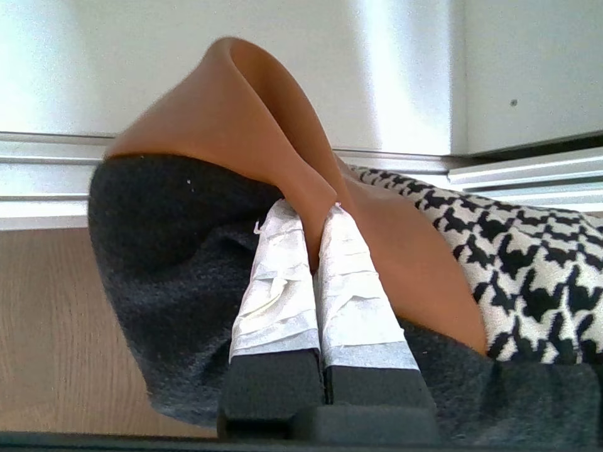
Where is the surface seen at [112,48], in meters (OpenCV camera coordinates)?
(-0.221, -0.207, 0.457)

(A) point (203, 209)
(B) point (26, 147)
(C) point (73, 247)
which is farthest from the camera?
(C) point (73, 247)

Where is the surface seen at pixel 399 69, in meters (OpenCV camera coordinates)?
(0.156, -0.252, 0.670)

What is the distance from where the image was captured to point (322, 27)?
0.595 metres

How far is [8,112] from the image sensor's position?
0.406 meters

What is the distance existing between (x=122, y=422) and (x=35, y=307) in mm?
195

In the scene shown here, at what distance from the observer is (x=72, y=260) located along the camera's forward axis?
500mm

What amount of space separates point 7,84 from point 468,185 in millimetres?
647

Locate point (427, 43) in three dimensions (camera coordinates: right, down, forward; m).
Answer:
(0.208, -0.304, 0.696)

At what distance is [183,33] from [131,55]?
2.87 inches

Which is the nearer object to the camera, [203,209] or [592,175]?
[203,209]

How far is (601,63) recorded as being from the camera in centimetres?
52.9

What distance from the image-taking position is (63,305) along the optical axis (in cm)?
49.4

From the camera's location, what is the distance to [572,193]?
0.582 meters

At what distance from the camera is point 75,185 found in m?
0.442

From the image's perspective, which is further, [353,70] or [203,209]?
[353,70]

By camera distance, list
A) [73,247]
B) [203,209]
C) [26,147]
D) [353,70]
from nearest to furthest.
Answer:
[203,209] → [26,147] → [73,247] → [353,70]

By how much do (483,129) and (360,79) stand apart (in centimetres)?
22.1

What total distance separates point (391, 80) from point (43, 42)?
1.601ft

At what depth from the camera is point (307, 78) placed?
584 millimetres

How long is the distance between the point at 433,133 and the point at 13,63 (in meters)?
0.612

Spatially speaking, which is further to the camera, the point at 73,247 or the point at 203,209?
the point at 73,247

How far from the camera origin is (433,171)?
2.371 feet
